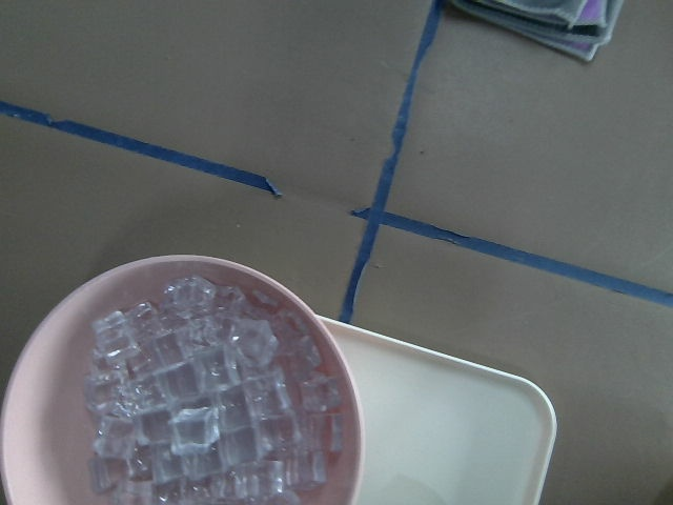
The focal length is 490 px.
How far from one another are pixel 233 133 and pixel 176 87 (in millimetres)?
60

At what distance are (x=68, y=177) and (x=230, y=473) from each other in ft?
0.852

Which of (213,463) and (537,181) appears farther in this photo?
(537,181)

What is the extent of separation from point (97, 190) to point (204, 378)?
184 mm

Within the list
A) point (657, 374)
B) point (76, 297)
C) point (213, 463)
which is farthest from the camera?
point (657, 374)

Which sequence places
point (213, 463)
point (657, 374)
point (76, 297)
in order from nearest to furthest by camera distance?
1. point (76, 297)
2. point (213, 463)
3. point (657, 374)

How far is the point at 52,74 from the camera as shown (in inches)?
15.45

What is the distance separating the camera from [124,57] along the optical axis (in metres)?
0.392

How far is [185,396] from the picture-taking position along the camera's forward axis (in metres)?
0.303

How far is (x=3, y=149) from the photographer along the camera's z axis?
38.8cm

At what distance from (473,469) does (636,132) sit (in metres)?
0.285

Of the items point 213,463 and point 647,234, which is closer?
point 213,463

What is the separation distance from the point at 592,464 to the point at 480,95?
290 millimetres

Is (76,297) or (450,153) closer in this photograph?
(76,297)

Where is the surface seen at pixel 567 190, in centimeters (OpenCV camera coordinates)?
(17.6, -4.6, 37.4)

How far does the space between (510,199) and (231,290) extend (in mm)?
220

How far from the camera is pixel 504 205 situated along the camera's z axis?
1.227 feet

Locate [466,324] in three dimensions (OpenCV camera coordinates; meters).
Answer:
(0.097, 0.056, 0.367)

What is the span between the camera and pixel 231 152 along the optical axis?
1.258ft

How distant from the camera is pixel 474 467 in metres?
0.355

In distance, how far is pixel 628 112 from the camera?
14.86 inches

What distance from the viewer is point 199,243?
0.378 m

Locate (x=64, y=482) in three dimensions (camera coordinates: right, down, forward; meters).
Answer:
(-0.172, 0.146, 0.305)
